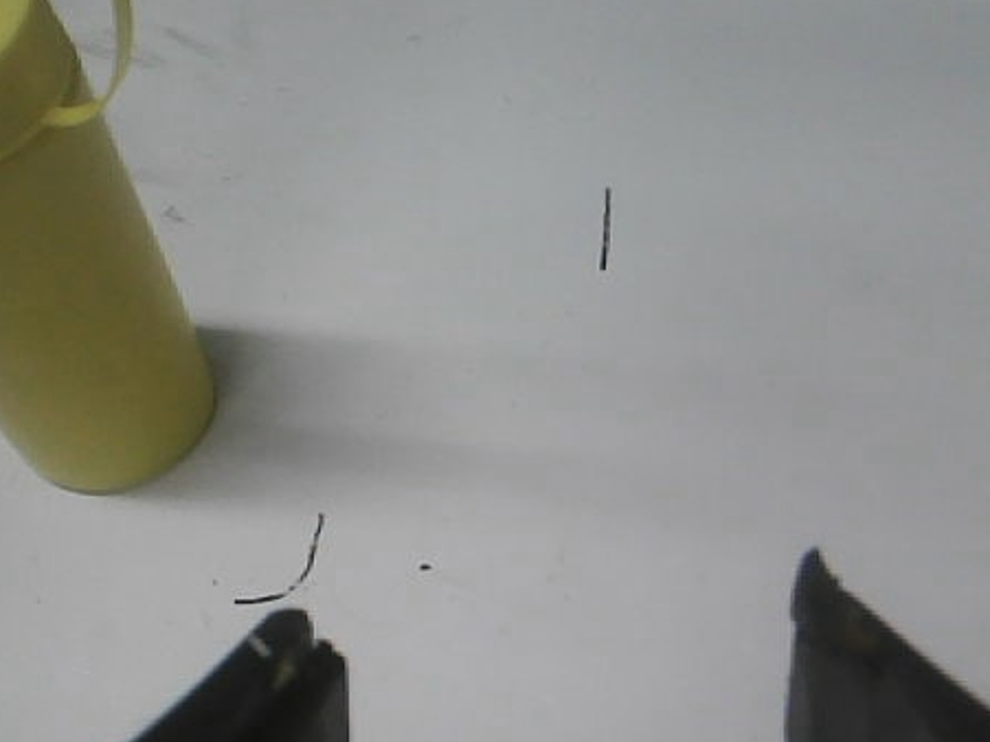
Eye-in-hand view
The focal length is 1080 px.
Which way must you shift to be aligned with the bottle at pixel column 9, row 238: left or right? left
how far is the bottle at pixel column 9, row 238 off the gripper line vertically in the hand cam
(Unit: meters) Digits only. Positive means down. -0.019
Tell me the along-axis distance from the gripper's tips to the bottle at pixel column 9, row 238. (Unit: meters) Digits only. 0.129
